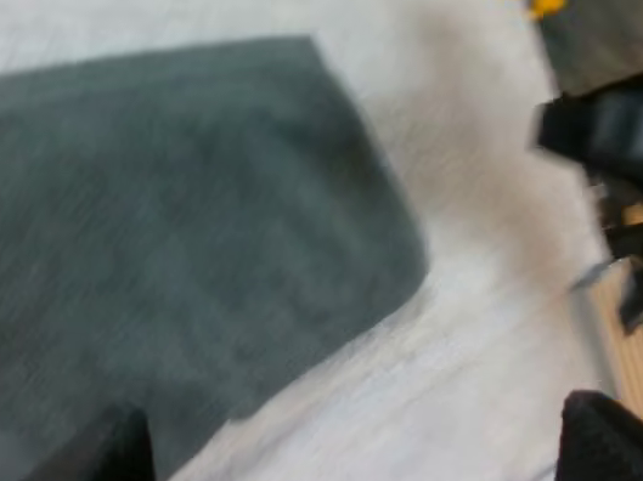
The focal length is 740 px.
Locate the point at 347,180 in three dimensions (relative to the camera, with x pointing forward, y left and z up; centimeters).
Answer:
(38.9, -1.3, 3.2)

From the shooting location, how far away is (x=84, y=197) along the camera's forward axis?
274 mm

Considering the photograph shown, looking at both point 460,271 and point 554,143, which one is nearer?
point 554,143

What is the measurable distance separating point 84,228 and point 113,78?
6.4cm

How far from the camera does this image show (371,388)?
371mm

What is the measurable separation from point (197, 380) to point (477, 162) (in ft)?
0.904

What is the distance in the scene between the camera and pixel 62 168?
0.270 meters

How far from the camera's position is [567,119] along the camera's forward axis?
0.308 meters

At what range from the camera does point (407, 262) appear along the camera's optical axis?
0.415 m

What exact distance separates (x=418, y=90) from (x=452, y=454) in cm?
21.9

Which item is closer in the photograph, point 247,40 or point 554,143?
point 554,143

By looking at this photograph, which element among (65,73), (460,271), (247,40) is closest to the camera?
(65,73)

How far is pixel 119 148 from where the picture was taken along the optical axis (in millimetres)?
290

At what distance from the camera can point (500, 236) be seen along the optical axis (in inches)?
19.59

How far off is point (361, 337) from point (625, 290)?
1.012 ft

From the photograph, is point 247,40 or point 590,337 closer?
point 247,40

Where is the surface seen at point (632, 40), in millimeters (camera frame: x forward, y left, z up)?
(1035, -430, 276)

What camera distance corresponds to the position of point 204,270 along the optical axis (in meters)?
0.308

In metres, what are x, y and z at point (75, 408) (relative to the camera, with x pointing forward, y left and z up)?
(0.256, 0.084, -0.058)

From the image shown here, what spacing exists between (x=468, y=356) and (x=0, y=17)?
0.305 meters

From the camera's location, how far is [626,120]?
289mm

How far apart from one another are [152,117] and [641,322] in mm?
430

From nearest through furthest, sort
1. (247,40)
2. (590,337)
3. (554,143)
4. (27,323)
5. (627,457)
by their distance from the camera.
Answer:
(627,457)
(27,323)
(554,143)
(247,40)
(590,337)
